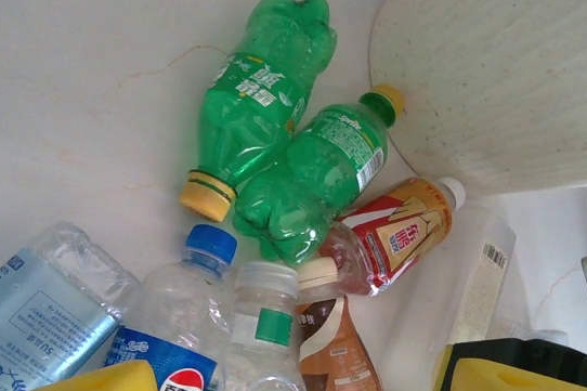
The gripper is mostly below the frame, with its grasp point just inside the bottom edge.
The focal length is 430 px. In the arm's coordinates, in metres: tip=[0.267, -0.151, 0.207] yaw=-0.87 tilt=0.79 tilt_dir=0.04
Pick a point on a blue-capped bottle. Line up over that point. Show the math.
Blue-capped bottle: pixel (179, 329)
Going straight down, the gripper lands at: (156, 330)
Error right in the image: about 0.011 m
Error up in the image: about 0.000 m
Image right, in the arm's axes = (cos(yaw), sin(yaw)) = (cos(-0.87), sin(-0.87)) = (0.645, -0.764)
Image up, in the arm's axes = (-sin(yaw), cos(yaw)) = (0.764, 0.645)
Move = error right * image right + error up * image up = 0.011 * (0.645, -0.764) + 0.000 * (0.764, 0.645) = (0.007, -0.008) m
Goal = tip + move = (0.267, -0.151) + (0.007, -0.008) = (0.274, -0.159) m
Length of the move = sqrt(0.007^2 + (-0.008)^2) = 0.011 m
Lined up before the move (within 0.02 m)? 0.011 < 0.02, so yes
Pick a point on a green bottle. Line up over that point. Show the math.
Green bottle: pixel (256, 99)
Going straight down, the gripper lands at: (156, 330)
Error right in the image: about 0.050 m
Error up in the image: about 0.129 m
Image right, in the arm's axes = (cos(yaw), sin(yaw)) = (cos(-0.87), sin(-0.87)) = (0.645, -0.764)
Image up, in the arm's axes = (-sin(yaw), cos(yaw)) = (0.764, 0.645)
Move = error right * image right + error up * image up = 0.050 * (0.645, -0.764) + 0.129 * (0.764, 0.645) = (0.131, 0.045) m
Goal = tip + move = (0.267, -0.151) + (0.131, 0.045) = (0.398, -0.106) m
Length of the move = sqrt(0.131^2 + 0.045^2) = 0.139 m
Lined up before the move (within 0.02 m)? 0.139 >= 0.02, so no
